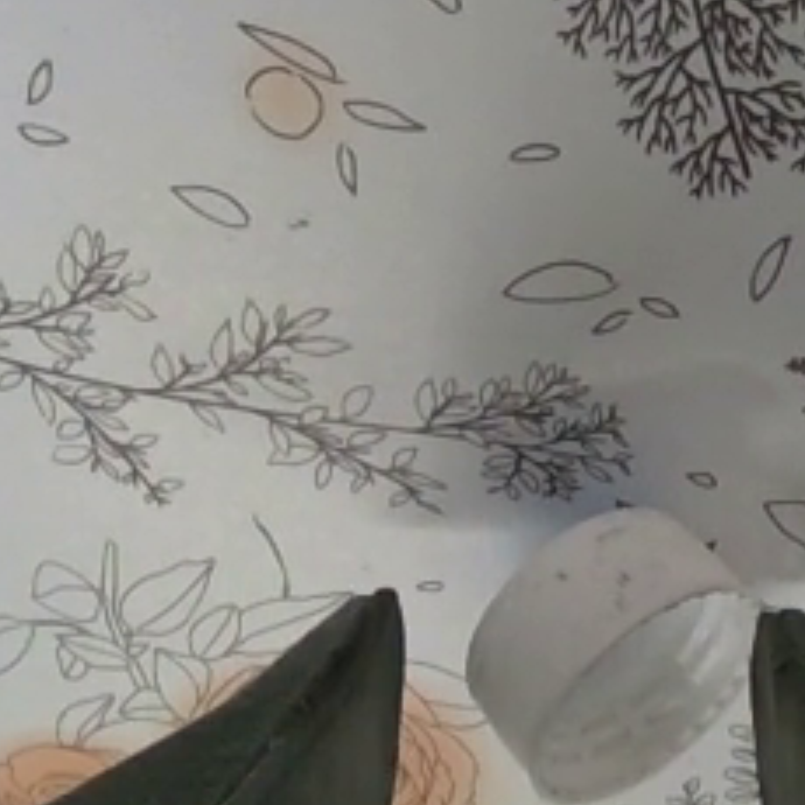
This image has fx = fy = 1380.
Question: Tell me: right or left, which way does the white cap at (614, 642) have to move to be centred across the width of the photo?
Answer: Left

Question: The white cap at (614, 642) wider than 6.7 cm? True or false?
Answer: False

